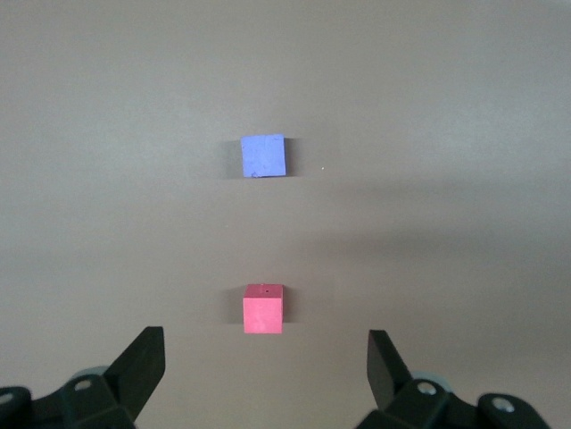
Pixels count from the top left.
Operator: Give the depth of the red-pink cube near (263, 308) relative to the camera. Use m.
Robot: roughly 0.539 m
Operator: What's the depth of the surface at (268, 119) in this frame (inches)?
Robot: roughly 21.6 in
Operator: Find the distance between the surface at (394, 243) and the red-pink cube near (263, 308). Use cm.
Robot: roughly 24.1 cm
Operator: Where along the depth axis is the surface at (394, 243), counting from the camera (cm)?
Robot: roughly 57.7 cm
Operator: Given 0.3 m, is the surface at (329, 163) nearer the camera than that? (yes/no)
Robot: no
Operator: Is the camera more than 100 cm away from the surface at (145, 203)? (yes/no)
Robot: no
